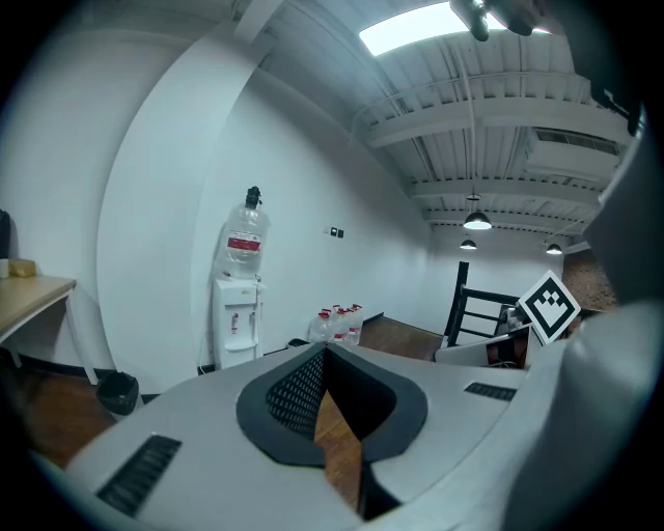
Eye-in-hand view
### Give me the range from the camera to the spot at pixel 194,212. Reply in plain English.
From the lens, the spot at pixel 194,212 is about 62.7 cm away.

### Give me the range from the camera to the spot at pixel 194,313. Reply in plain English.
From the lens, the spot at pixel 194,313 is about 84.8 cm away.

### Give me the range from the camera to the spot at pixel 436,219. Reply in plain English.
From the lens, the spot at pixel 436,219 is about 438.7 cm away.

### Give me the range from the camera to the spot at pixel 425,286. Reply in plain English.
From the lens, the spot at pixel 425,286 is about 477.8 cm away.

### Give me the range from the camera to the spot at pixel 248,197. Reply in plain English.
From the lens, the spot at pixel 248,197 is about 89.8 cm away.

### Give me the range from the camera to the spot at pixel 208,264. Reply in plain English.
From the lens, the spot at pixel 208,264 is about 89.8 cm away.

### How far does the camera sit from the spot at pixel 465,338? Reply in plain English.
Relative to the camera, the spot at pixel 465,338 sits at a depth of 302.6 cm.

### Measure the straight-line distance from the spot at pixel 436,219 to the spot at pixel 248,197. Reply in plain English.
The spot at pixel 436,219 and the spot at pixel 248,197 sit about 536.3 cm from each other.

